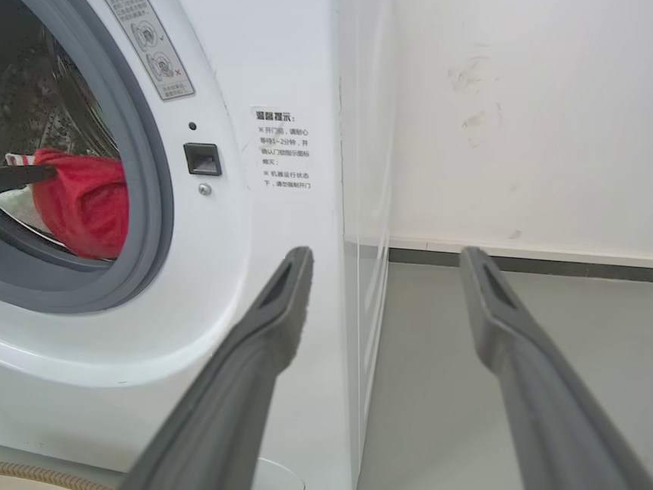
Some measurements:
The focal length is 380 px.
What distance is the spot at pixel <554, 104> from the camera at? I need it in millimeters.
~703 millimetres

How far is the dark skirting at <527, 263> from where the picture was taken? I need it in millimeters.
~891 millimetres

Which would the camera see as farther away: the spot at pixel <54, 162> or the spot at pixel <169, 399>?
the spot at pixel <169, 399>

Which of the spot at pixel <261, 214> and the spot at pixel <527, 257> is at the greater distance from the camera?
the spot at pixel <527, 257>

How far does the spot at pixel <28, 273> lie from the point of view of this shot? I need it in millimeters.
~427 millimetres

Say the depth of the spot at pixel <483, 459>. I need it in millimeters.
~545 millimetres

